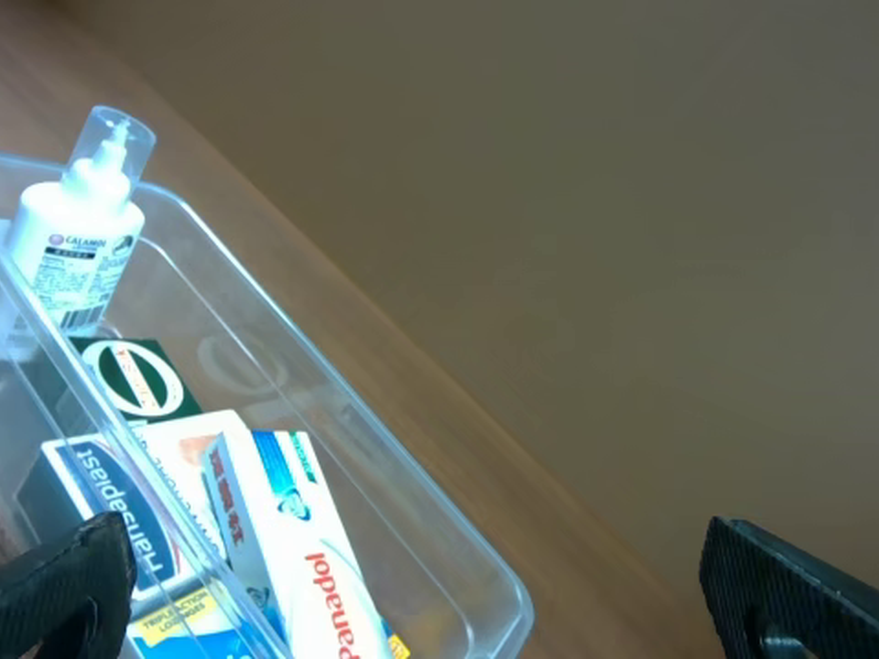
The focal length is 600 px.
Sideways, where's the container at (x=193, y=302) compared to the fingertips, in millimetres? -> 145 mm left.
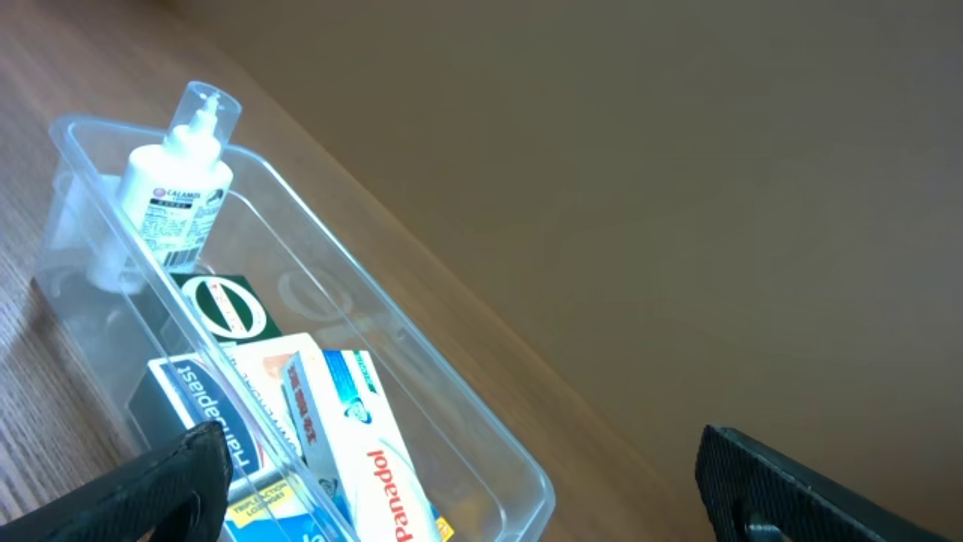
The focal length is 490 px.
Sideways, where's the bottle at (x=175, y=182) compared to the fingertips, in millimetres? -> 174 mm left.
